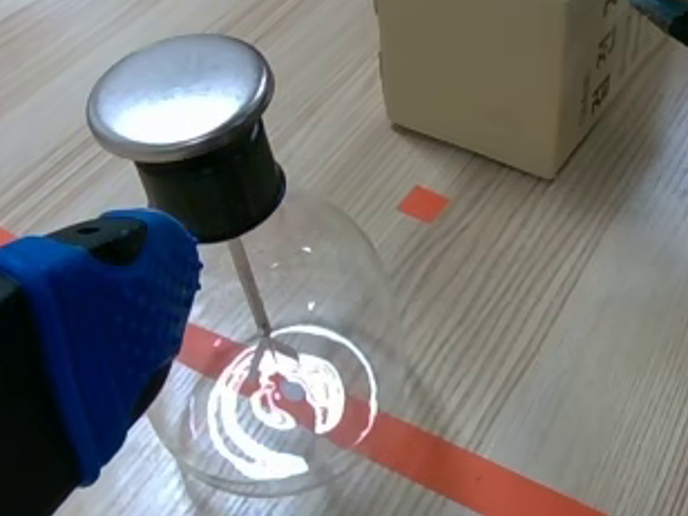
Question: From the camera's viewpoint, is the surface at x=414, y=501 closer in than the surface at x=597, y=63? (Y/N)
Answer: Y

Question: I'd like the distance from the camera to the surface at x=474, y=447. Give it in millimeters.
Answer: 328

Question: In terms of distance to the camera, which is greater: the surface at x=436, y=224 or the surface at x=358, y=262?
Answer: surface at x=436, y=224

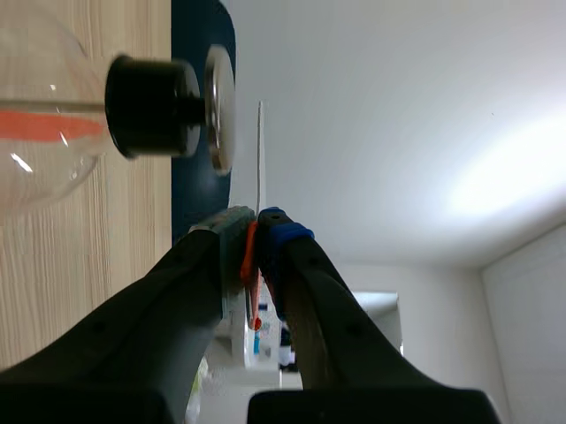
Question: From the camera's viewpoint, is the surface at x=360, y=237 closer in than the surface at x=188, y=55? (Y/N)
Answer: N

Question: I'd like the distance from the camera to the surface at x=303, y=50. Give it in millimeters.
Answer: 1050

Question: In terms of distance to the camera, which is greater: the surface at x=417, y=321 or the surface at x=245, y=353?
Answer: surface at x=417, y=321

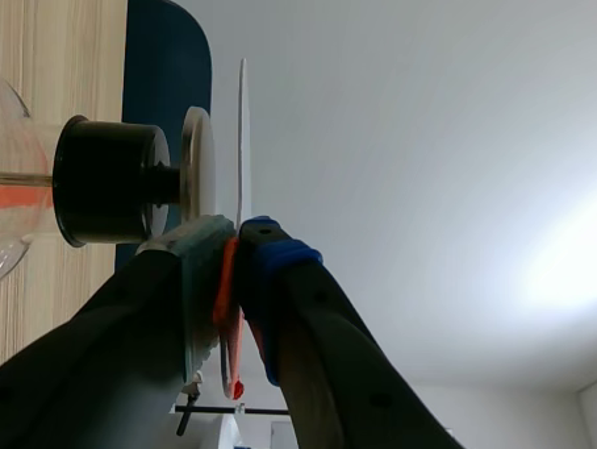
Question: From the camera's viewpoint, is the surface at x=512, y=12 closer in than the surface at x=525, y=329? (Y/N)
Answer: Y

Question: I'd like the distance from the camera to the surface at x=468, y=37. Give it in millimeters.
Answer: 1057

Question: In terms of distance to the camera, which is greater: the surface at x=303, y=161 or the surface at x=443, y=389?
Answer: surface at x=443, y=389

